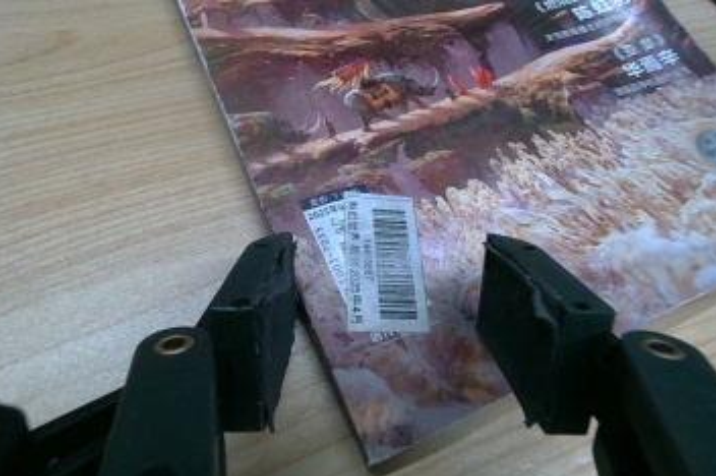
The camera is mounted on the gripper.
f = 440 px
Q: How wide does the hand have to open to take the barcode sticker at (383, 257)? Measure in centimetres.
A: 1.7 cm
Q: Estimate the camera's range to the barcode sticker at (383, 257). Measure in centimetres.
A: 10.2 cm
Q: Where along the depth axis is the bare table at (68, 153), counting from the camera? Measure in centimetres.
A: 12.0 cm
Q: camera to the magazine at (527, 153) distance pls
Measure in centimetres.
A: 13.5 cm
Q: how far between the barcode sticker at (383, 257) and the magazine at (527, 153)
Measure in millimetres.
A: 66 mm
